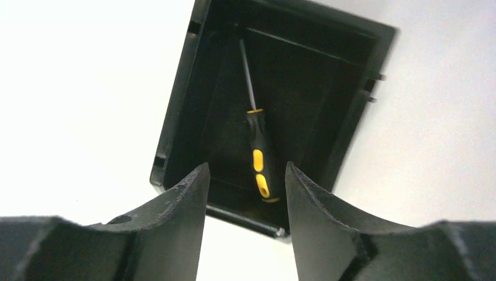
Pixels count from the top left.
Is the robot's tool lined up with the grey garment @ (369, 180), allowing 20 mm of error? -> I can't find the grey garment in this picture.
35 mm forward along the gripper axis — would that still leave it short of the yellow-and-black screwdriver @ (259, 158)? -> yes
